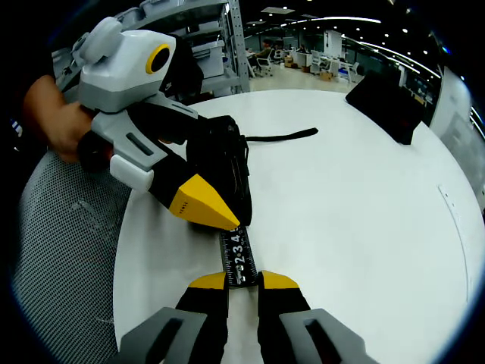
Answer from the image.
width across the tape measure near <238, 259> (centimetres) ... 2.2
